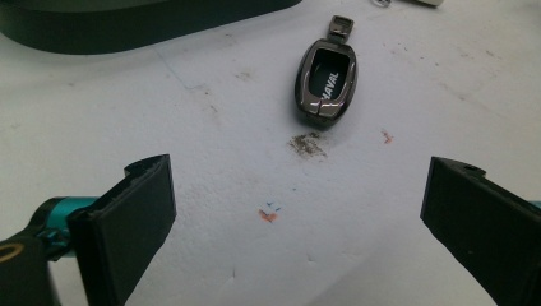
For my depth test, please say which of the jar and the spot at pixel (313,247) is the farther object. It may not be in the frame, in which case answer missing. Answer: missing
Is the dark key fob in excess of 36 cm from the lens? It may not be in the frame, in which case answer missing. Answer: Nope.
